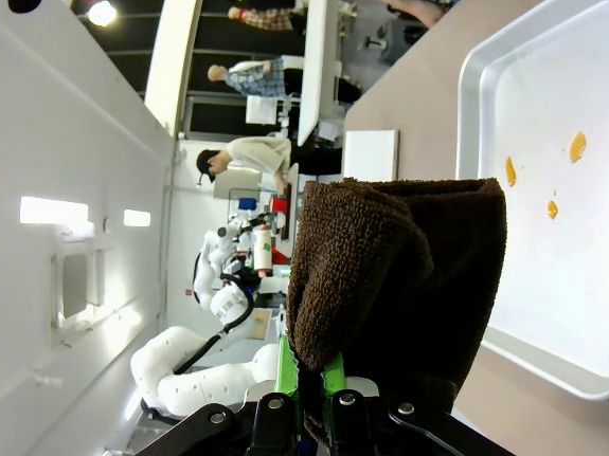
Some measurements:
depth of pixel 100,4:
381.6 centimetres
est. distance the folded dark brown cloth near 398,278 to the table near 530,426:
33.3 centimetres
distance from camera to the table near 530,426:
31.3 centimetres
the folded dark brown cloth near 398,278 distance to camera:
12.4 centimetres
